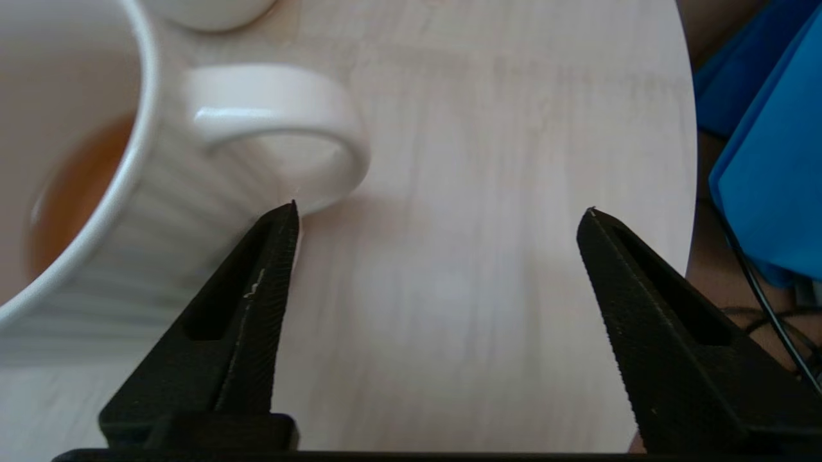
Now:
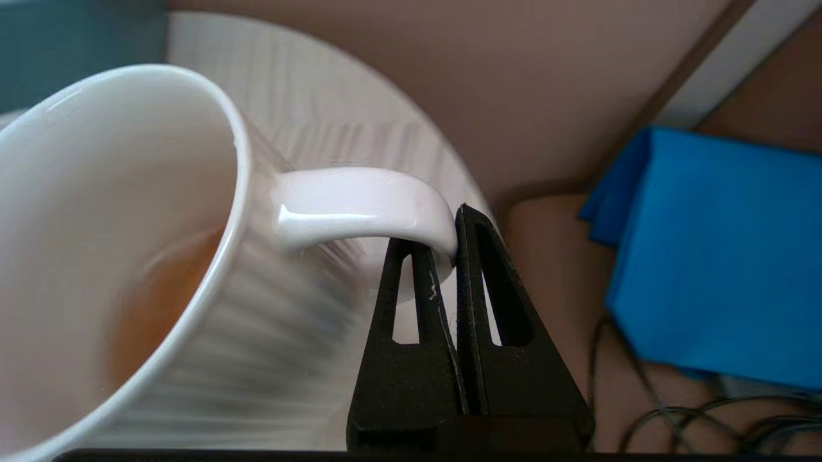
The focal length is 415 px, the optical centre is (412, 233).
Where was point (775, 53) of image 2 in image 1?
out of view
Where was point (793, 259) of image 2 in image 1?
out of view
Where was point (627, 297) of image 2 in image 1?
[742, 170]
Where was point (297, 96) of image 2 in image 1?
out of view
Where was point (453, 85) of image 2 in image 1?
out of view
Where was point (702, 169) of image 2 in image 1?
out of view
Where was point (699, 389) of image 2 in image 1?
[778, 296]
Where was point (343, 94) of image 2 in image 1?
out of view
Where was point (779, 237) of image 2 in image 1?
out of view
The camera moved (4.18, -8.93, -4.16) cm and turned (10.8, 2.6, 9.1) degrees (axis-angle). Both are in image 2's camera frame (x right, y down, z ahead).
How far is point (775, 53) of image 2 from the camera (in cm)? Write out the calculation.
Same point in image 1: out of view, so can't triangulate
Depth by eye ~ 34.9 cm
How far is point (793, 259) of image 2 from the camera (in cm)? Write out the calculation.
Same point in image 1: out of view, so can't triangulate
Depth by eye ~ 39.1 cm
